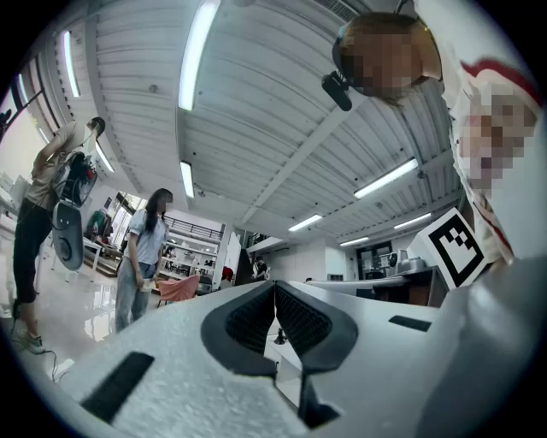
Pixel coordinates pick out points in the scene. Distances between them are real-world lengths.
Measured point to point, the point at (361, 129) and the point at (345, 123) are 0.27 m apart.
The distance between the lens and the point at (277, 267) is 6.14 m.
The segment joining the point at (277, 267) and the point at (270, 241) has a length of 1.58 m.
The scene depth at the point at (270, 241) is 5.51 m.
